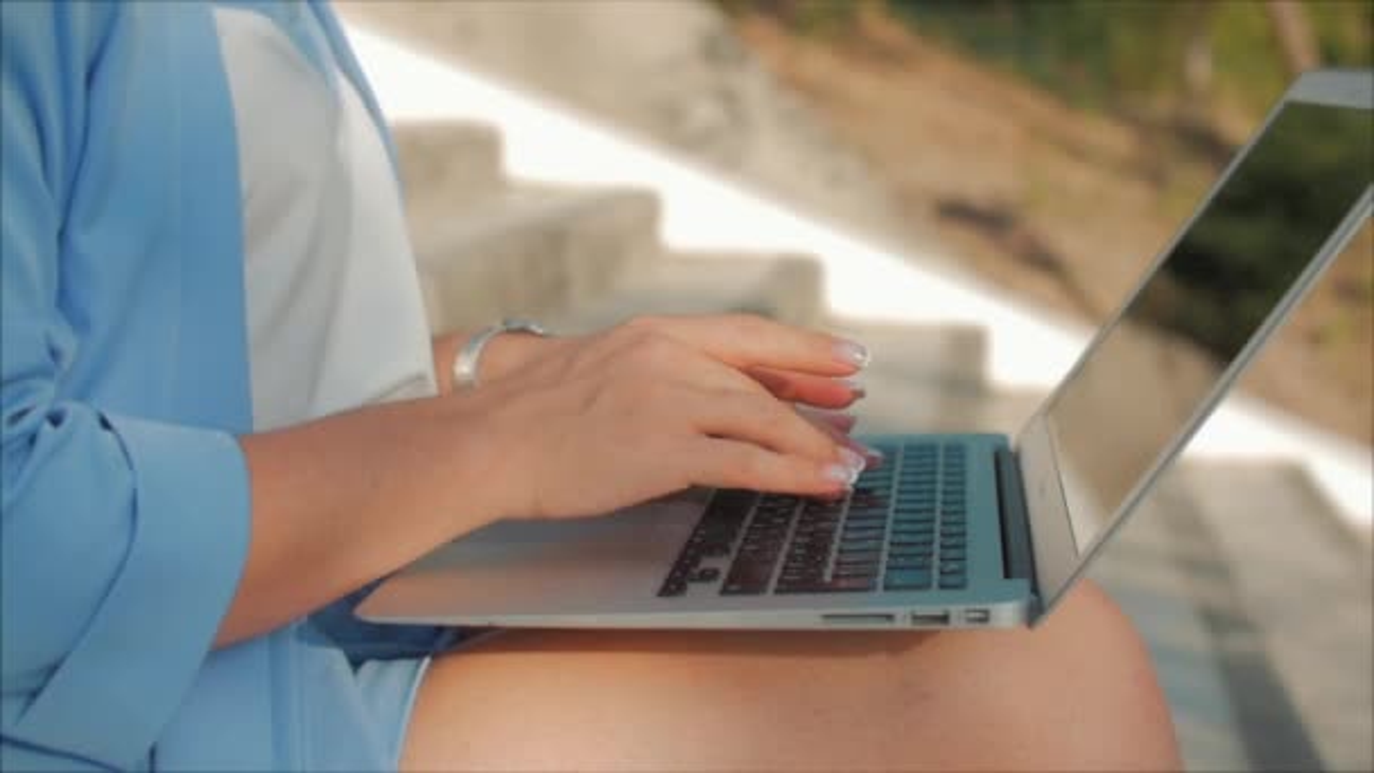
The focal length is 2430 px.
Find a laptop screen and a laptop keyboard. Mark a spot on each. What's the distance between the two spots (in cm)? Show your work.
Laptop screen: pixel (1205, 306), depth ≈ 93.4 cm
Laptop keyboard: pixel (839, 532), depth ≈ 81.8 cm
Difference in the image plane ≈ 16.8 cm
Depth difference = 93.4 - 81.8 = 11.6 cm
Straight-line distance = √(difference in the image plane² + depth difference²) = √(16.8² + 11.6²) = 20.4 cm
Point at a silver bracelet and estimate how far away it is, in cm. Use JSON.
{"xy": [480, 344], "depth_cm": 90.7}
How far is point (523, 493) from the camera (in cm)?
72.7
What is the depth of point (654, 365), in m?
0.753
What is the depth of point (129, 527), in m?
0.671
